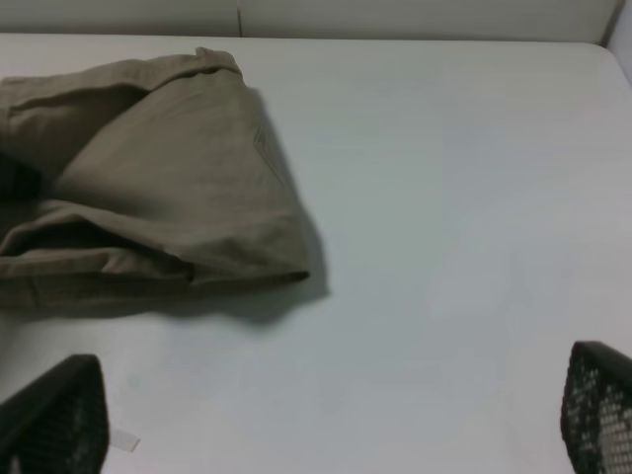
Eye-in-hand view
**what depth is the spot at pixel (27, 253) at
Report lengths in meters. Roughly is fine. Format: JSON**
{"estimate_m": 0.41}

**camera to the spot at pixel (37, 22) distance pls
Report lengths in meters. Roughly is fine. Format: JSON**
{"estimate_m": 0.71}

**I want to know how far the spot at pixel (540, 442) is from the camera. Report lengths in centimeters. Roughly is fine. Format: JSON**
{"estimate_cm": 39}

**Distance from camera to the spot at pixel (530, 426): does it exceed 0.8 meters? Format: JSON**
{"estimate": false}

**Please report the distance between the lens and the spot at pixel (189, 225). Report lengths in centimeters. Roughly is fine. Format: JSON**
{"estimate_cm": 44}

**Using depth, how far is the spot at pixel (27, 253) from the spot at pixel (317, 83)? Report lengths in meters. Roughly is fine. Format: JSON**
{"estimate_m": 0.35}

